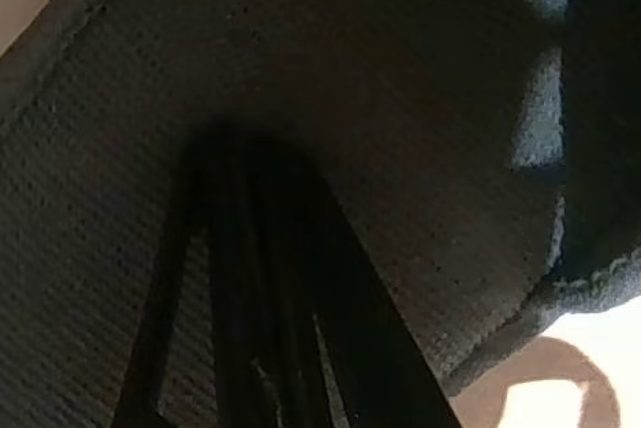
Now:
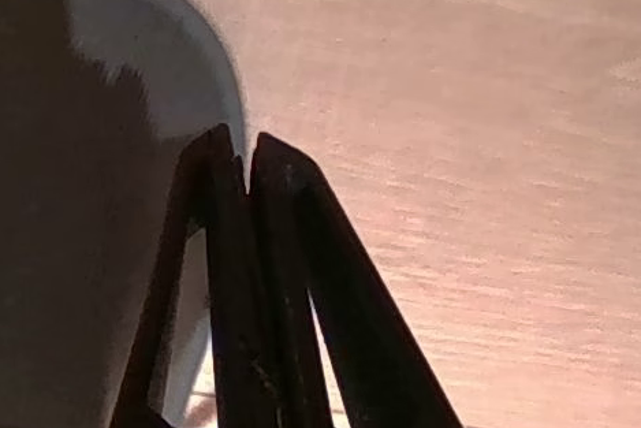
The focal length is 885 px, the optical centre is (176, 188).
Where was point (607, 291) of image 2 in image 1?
out of view
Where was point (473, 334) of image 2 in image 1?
out of view
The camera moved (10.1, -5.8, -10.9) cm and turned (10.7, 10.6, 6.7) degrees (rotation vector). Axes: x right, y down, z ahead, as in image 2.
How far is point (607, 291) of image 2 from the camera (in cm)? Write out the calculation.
Same point in image 1: out of view, so can't triangulate
Estimated depth ≈ 31.2 cm
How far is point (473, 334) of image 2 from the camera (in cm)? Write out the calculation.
Same point in image 1: out of view, so can't triangulate
Estimated depth ≈ 29.5 cm
